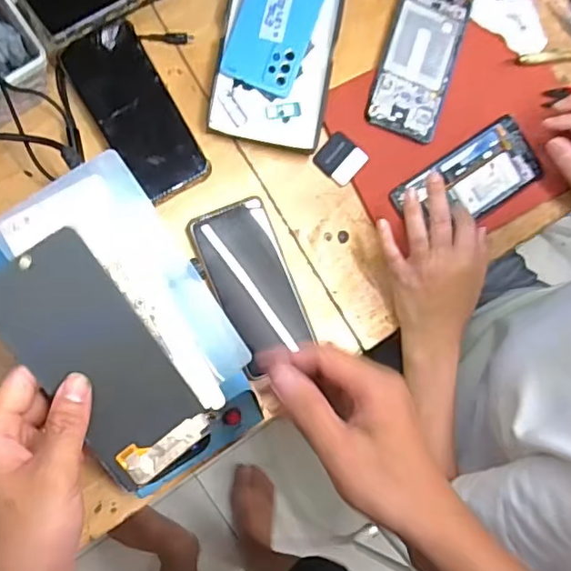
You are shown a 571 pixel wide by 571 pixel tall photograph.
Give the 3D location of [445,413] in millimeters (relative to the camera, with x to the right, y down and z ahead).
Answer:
(154, 127, 566)

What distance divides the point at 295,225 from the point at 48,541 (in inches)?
14.90

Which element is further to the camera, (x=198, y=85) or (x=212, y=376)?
(x=198, y=85)

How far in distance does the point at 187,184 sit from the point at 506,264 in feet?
1.56

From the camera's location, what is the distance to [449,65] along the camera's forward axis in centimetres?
61.1

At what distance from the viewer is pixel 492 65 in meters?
0.62

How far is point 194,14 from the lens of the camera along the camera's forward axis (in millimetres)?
557

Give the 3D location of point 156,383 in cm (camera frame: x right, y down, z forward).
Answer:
(-8.3, 6.3, 35.3)

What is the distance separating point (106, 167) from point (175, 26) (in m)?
0.22

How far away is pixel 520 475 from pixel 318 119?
14.51 inches

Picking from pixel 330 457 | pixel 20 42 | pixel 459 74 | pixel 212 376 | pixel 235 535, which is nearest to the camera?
pixel 330 457

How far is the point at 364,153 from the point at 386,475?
1.160 feet

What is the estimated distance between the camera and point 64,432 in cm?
30.2

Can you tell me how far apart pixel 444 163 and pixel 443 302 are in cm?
14.3

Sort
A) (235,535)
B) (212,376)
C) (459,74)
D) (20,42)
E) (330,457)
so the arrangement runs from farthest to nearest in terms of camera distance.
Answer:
(235,535), (459,74), (20,42), (212,376), (330,457)

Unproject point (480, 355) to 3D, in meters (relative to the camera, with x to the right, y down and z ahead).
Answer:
(0.206, 0.078, 0.630)

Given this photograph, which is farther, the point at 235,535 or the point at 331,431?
the point at 235,535

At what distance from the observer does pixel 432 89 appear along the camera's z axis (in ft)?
1.99

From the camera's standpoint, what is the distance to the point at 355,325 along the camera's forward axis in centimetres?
58.3

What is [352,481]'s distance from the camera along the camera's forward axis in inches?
12.55

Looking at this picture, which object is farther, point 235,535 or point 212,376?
point 235,535

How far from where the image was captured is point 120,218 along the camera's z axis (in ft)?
1.32

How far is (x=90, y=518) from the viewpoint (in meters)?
0.49
